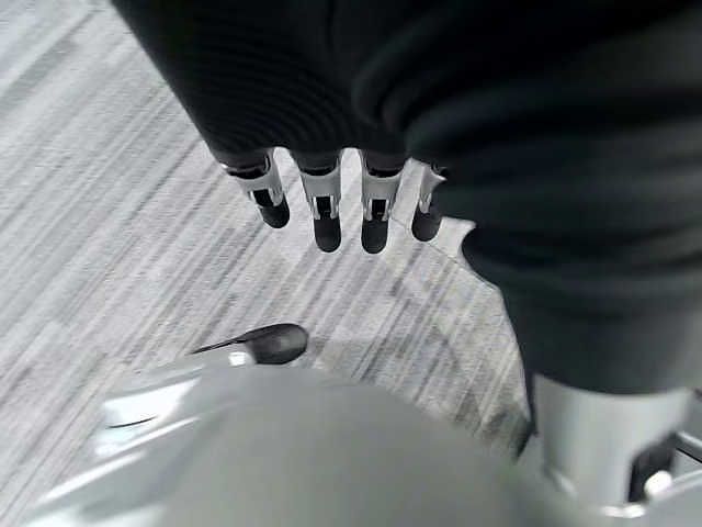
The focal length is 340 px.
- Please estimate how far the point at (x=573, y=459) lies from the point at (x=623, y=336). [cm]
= 6.1
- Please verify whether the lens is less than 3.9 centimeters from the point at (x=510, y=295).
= no
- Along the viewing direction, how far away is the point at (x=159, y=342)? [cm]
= 53.0
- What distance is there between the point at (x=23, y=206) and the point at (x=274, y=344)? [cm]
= 44.9
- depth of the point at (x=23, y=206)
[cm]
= 53.0
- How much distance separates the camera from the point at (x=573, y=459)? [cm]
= 10.9
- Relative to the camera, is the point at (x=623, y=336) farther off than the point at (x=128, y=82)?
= no
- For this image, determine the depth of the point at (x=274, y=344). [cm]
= 50.3
